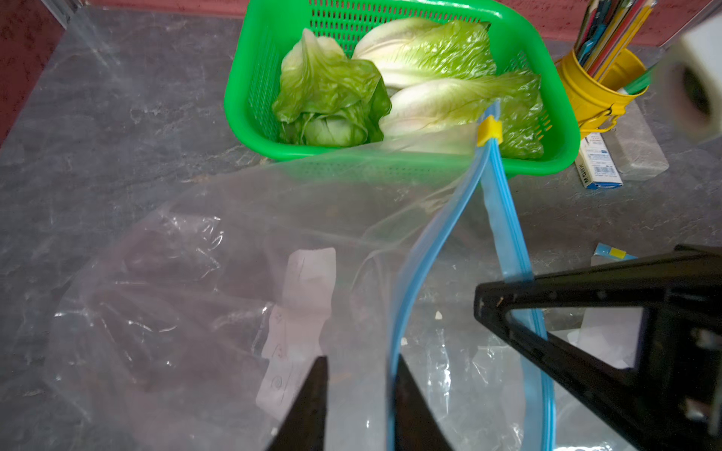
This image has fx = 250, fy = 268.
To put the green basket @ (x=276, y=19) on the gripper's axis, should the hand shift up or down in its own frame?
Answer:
The gripper should go up.
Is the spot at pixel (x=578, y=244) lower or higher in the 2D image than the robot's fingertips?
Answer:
In the 2D image, the spot at pixel (x=578, y=244) appears higher than the robot's fingertips.
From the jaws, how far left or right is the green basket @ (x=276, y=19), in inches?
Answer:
Estimate: 4.1 in left.
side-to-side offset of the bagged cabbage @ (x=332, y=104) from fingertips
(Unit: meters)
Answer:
From here, 0.025 m left.
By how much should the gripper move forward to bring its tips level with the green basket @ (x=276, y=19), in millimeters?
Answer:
Looks like 343 mm.
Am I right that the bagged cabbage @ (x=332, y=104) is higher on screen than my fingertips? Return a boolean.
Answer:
True.
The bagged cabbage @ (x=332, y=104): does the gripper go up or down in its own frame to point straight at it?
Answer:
Move the gripper up.
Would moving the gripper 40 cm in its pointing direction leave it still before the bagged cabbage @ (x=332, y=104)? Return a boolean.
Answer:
False
